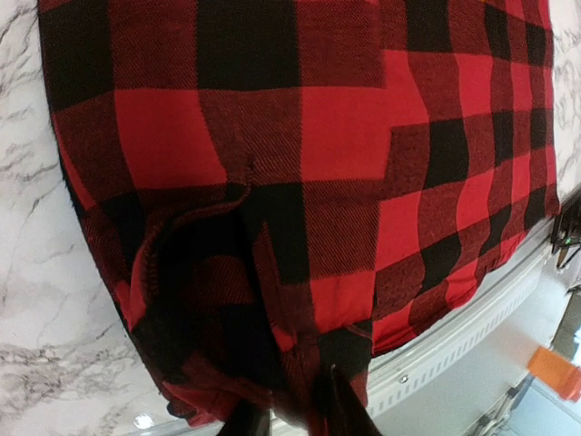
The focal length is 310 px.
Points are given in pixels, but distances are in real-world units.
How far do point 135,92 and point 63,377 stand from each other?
0.489 feet

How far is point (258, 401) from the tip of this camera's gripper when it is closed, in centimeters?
2.4

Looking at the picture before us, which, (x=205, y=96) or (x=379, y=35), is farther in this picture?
(x=379, y=35)

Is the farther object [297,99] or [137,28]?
[297,99]

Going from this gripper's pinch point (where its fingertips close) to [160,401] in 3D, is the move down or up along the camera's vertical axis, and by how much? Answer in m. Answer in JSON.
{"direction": "down", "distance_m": 0.051}

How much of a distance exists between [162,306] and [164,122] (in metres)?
0.062

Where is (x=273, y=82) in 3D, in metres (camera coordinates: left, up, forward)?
(0.008, 0.053, 0.106)

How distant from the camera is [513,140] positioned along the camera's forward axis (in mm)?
197

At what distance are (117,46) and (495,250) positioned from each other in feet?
0.951

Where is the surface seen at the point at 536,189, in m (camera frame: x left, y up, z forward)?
(-0.231, 0.033, 0.232)

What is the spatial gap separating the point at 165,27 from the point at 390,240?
148mm

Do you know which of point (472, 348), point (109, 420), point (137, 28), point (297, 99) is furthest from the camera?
point (472, 348)

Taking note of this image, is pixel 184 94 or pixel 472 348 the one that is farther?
pixel 472 348

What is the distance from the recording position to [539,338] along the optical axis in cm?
49.1

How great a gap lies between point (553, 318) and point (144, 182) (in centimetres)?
77.8

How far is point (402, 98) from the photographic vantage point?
0.137 meters

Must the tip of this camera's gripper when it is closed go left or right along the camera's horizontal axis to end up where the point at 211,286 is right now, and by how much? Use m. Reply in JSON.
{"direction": "left", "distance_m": 0.032}

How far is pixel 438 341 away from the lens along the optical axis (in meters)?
0.250

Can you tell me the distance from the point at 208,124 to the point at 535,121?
27.4cm

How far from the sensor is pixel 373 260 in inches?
5.44

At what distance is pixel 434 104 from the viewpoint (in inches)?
5.84

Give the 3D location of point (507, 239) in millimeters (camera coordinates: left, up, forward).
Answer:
(-188, -14, 229)

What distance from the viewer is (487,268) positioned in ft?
0.769

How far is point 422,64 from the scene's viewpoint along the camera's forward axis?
0.139 m

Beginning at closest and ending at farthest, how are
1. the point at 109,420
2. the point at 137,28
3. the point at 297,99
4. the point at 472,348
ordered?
the point at 137,28, the point at 297,99, the point at 109,420, the point at 472,348

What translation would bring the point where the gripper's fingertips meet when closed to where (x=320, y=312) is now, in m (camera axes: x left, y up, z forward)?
(-0.009, 0.016, 0.032)

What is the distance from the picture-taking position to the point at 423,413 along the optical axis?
0.310 meters
